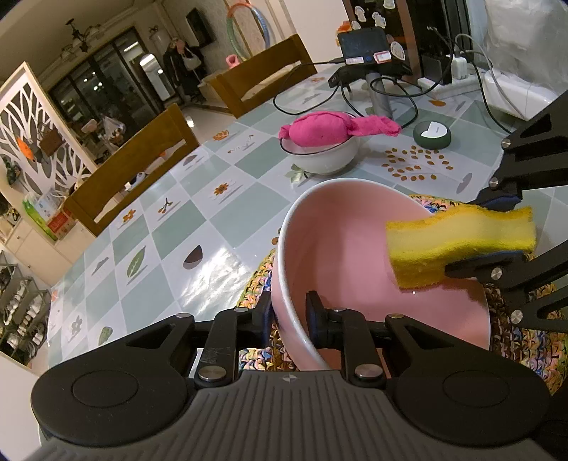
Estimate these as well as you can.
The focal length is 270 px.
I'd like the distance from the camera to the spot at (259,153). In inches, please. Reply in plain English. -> Looking through the camera, the spot at (259,153) is about 19.1 in away.
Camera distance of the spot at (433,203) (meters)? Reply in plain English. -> The spot at (433,203) sits 0.270 m from the camera.
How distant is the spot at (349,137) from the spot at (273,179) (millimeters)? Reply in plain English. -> The straight-line distance between the spot at (273,179) and the spot at (349,137) is 146 mm.
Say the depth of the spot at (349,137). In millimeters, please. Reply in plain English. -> The range from the camera to the spot at (349,137) is 315 mm.
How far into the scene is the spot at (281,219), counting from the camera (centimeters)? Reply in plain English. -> Looking through the camera, the spot at (281,219) is about 35.0 cm away.
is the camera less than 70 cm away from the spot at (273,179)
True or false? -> True.
